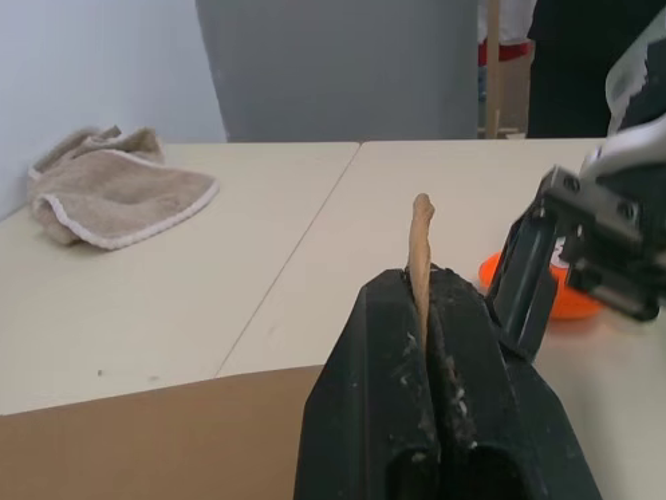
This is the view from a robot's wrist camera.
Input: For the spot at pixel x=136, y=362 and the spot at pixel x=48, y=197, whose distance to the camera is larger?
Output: The spot at pixel x=48, y=197
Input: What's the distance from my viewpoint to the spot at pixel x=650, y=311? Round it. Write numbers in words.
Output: Seven inches
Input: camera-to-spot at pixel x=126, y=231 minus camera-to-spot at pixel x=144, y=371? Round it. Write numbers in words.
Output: Eight inches
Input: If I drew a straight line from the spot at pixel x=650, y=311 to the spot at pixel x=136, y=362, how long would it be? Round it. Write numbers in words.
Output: Fourteen inches
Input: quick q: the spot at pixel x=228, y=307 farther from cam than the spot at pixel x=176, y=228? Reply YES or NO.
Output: NO
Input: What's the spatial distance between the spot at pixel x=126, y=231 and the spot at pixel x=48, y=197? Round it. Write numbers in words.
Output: Four inches
